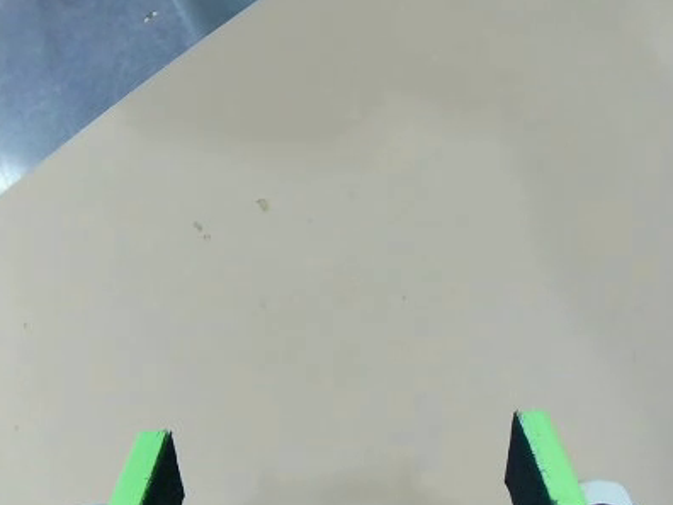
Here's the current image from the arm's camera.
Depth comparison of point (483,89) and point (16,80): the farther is point (16,80).
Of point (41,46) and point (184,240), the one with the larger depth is point (41,46).
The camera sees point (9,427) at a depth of 48.6 cm.
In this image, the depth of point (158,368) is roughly 47.6 cm.
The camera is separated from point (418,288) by 45.5 cm.
